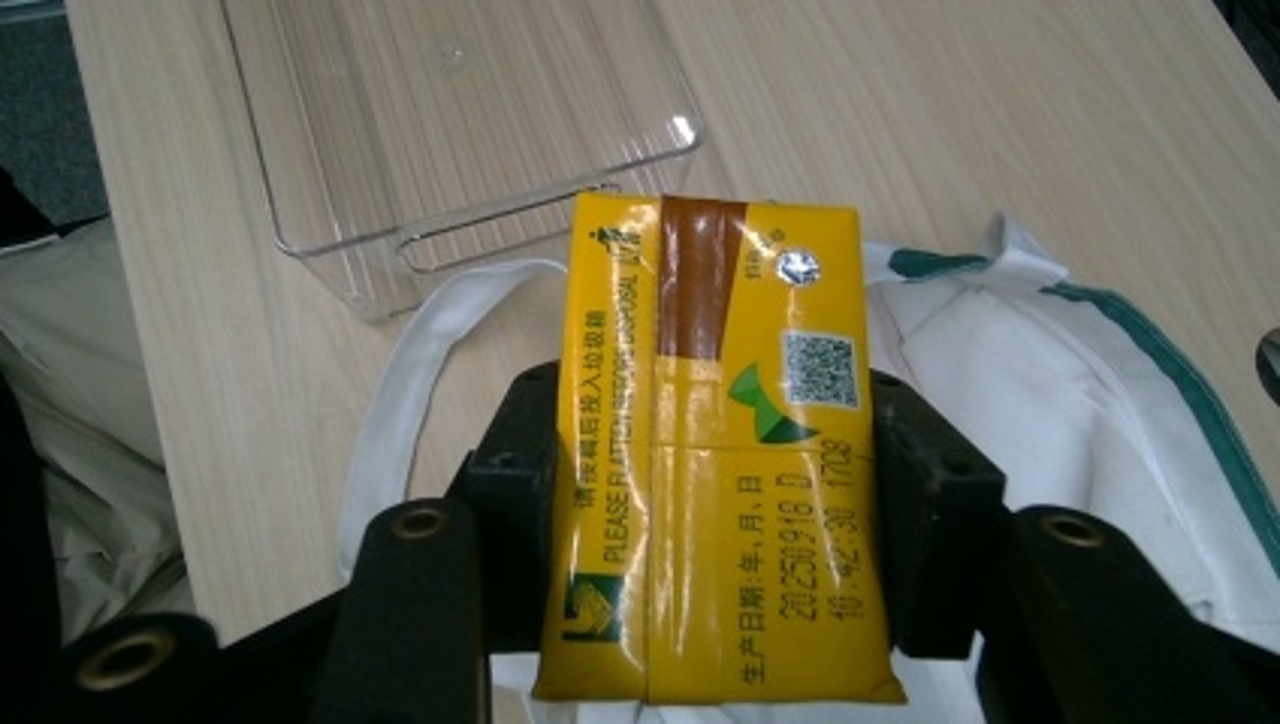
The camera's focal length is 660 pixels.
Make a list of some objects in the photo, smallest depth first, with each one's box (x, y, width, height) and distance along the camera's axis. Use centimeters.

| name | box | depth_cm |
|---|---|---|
| white tote bag | [341, 217, 939, 507] | 26.4 |
| clear plastic bin | [223, 0, 480, 320] | 31.4 |

